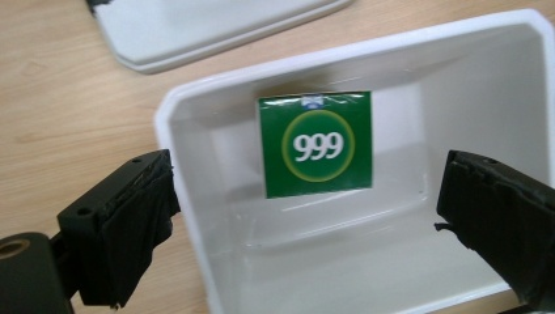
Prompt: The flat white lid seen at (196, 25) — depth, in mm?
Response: 240 mm.

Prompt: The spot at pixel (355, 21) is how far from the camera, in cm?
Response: 27.7 cm.

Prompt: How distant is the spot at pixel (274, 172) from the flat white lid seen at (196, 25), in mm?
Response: 144 mm.

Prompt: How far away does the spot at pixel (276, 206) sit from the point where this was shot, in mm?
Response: 296 mm.

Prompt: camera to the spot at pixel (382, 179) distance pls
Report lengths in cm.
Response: 30.4 cm.

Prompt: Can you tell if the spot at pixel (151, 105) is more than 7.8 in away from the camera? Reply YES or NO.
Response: YES.

